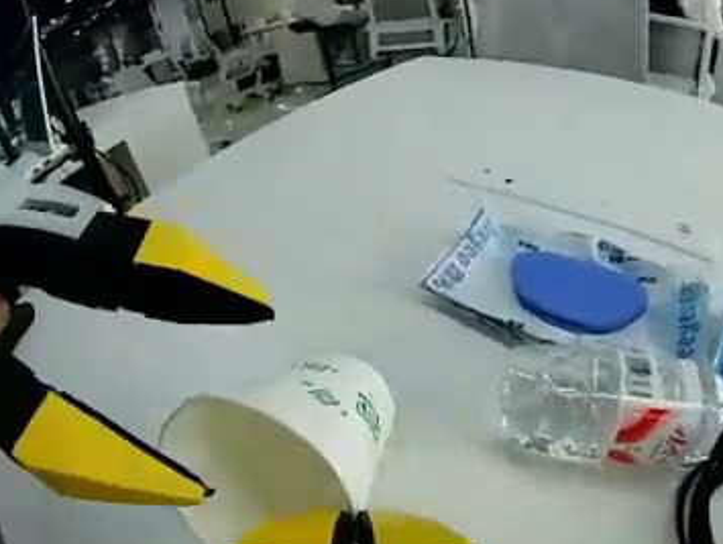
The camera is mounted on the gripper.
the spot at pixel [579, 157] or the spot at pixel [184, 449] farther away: spot at pixel [579, 157]
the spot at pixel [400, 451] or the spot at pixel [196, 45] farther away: spot at pixel [196, 45]
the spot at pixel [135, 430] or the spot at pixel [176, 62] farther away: spot at pixel [176, 62]
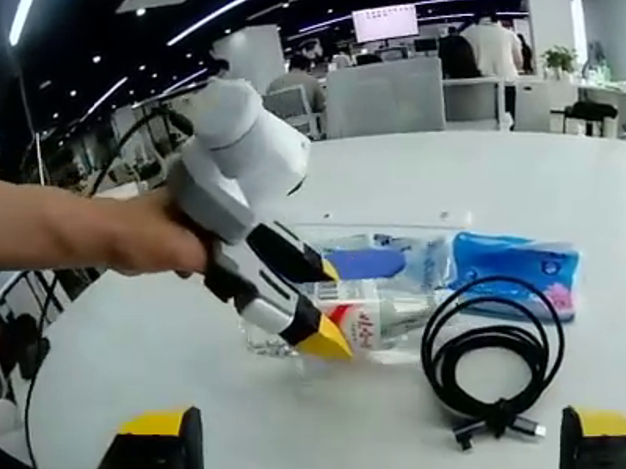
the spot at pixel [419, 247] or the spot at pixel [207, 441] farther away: spot at pixel [419, 247]
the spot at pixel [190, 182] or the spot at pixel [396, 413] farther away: spot at pixel [396, 413]
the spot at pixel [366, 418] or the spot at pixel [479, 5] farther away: spot at pixel [479, 5]
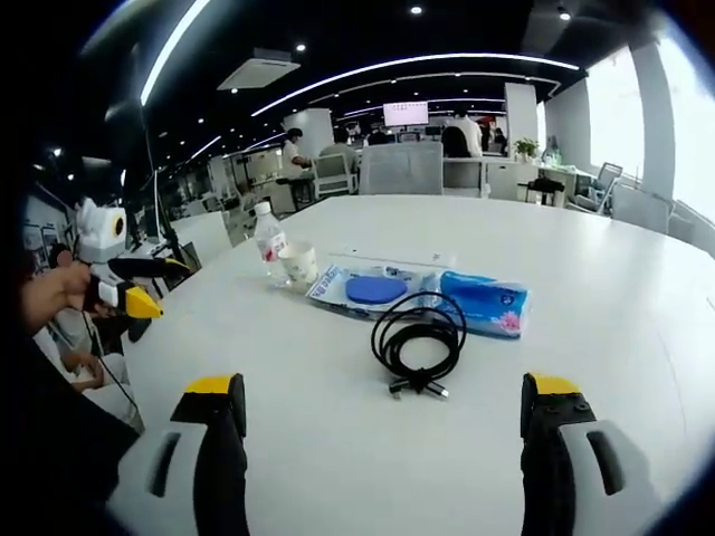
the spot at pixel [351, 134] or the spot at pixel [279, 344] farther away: spot at pixel [351, 134]
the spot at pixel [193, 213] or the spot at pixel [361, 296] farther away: spot at pixel [193, 213]
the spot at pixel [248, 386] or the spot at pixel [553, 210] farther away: spot at pixel [553, 210]
